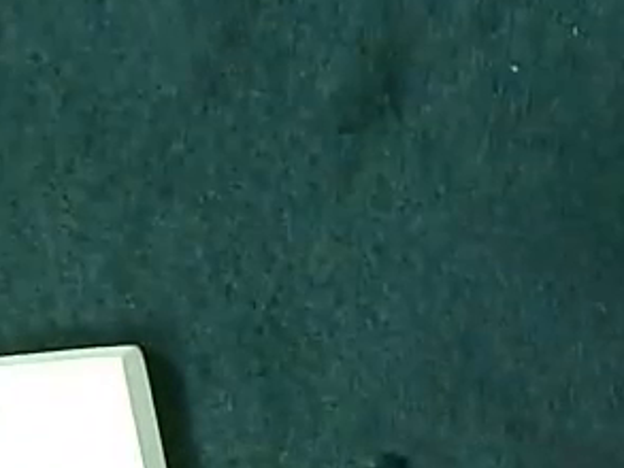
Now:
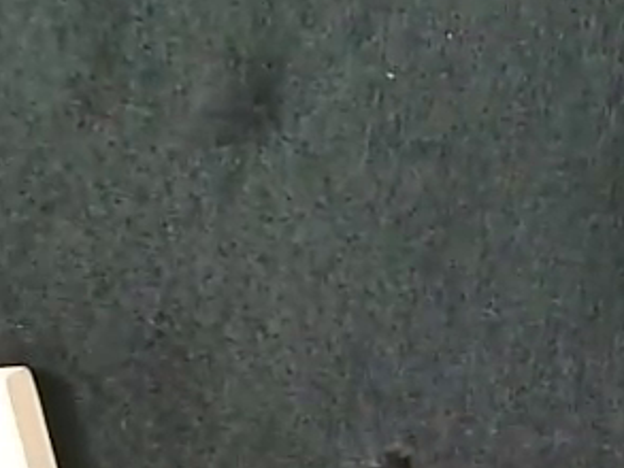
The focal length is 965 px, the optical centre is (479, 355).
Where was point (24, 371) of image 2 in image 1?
[135, 350]
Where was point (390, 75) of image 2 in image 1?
[514, 68]
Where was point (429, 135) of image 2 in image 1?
[548, 128]
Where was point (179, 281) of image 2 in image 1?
[293, 267]
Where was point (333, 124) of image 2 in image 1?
[454, 115]
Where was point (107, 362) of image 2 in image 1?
[218, 344]
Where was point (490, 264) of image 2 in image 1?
[602, 258]
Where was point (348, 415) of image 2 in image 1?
[452, 403]
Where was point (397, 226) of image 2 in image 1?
[511, 218]
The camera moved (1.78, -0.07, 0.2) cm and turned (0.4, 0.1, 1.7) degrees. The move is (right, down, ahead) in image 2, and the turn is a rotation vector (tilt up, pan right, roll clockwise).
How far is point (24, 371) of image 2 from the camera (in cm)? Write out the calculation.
In image 1: (135, 350)
Lens distortion: small
Without the rotation = (135, 350) rotated by (-0.4, -0.1, -1.7) degrees = (133, 367)
Shift in x = 133 - 24 = 109 px
Pixels from centre = 133 - 479 = -346 px
Depth = (focal length × move right - pixels from centre × move ahead) / shift = (965 × 1.78 - (-346) × 0.2) / 109 = (1717.7 - (-69.2)) / 109 = 1786.9 / 109 = 16.4 cm
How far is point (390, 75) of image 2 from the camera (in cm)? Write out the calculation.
In image 1: (514, 68)
Lens distortion: small
Without the rotation = (514, 68) rotated by (-0.4, -0.1, -1.7) degrees = (504, 74)
Shift in x = 504 - 390 = 114 px
Pixels from centre = 504 - 479 = 25 px
Depth = (focal length × move right - pixels from centre × move ahead) / shift = (965 × 1.78 - 25 × 0.2) / 114 = (1717.7 - 5) / 114 = 1712.7 / 114 = 15.0 cm
